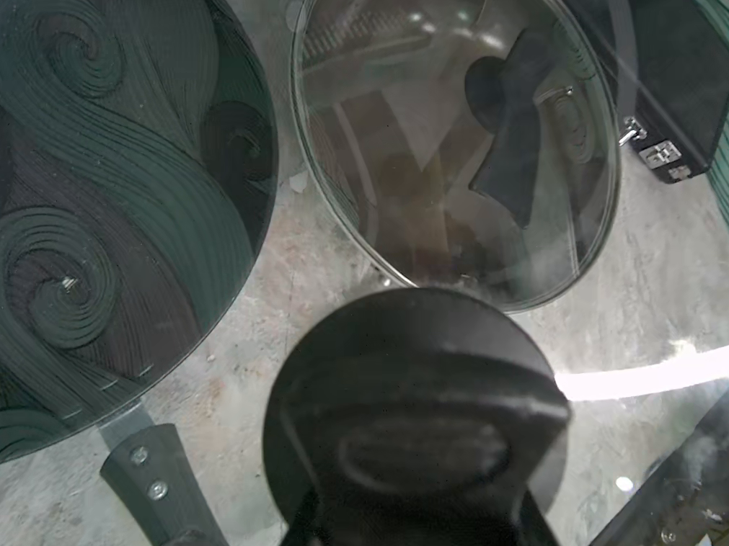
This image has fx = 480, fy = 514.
Which sits in front relative to the camera, the surface at (87, 450) or the surface at (647, 457)?
=> the surface at (87, 450)
What distance is the surface at (690, 155) from the camera at?
=> around 54.9 cm
If I'm looking through this camera, how far away is the surface at (290, 305)?
=> around 38.8 cm
the surface at (683, 475) or the surface at (447, 296) nearer to camera
=> the surface at (447, 296)
how far the surface at (290, 305) from the surface at (87, 450)
=> around 14.8 cm
depth of the surface at (342, 333)
=> around 8.2 cm
